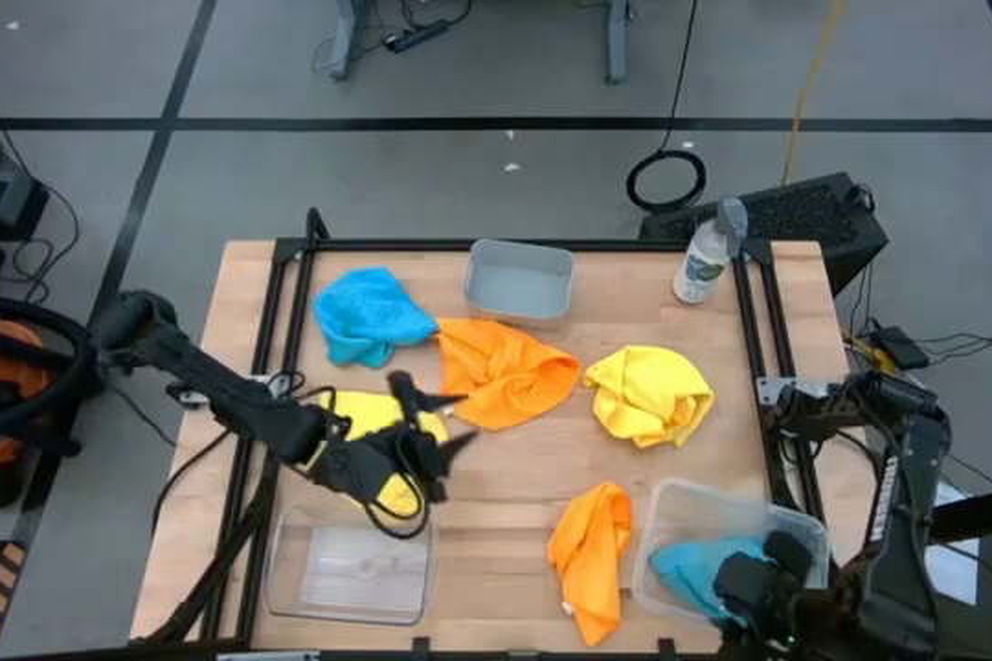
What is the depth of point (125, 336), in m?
0.690
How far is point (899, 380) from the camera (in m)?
0.649
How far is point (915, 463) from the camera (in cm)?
55.4
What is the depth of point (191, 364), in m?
0.667
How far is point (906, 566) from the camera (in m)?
0.511
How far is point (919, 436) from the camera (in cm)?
56.6
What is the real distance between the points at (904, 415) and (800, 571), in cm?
22.3
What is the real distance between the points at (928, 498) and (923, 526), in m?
0.028
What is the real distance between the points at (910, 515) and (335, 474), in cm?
56.6
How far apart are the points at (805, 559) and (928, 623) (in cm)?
19.6
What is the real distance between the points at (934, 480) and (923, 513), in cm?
3.6
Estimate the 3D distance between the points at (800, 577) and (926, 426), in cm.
22.9
